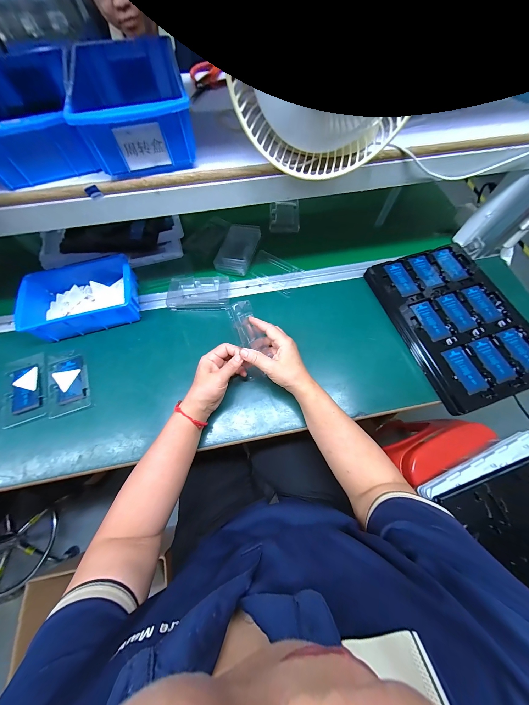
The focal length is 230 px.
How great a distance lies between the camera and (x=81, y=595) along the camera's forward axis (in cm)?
24.7

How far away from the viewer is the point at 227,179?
33.5 cm

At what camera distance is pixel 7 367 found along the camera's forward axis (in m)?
0.46

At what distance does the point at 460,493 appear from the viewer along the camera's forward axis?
19.26 inches

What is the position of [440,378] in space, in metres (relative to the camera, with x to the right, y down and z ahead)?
(0.325, 0.047, 0.431)

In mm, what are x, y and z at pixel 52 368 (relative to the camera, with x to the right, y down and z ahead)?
(-408, 32, 451)

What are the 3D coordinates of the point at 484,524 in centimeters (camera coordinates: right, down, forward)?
(44.2, 34.5, 47.0)

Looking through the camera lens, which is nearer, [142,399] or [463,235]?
[142,399]

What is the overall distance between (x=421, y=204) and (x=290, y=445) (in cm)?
84.7

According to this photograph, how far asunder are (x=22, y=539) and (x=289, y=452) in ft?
3.83

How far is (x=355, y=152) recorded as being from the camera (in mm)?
300

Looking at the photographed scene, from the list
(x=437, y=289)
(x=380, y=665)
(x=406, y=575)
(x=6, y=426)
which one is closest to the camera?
(x=380, y=665)

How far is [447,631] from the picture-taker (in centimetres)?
14.1

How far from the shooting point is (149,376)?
44.3 cm

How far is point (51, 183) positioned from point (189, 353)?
11.83 inches

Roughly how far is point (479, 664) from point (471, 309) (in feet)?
1.75

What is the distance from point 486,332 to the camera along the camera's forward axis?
45.2 cm

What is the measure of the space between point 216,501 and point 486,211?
83.1cm

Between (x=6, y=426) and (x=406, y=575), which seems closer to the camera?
(x=406, y=575)

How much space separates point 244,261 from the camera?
51.5cm

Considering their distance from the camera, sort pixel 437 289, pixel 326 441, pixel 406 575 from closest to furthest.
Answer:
pixel 406 575, pixel 326 441, pixel 437 289

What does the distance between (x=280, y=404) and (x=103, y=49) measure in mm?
569

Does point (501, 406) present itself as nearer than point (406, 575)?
No
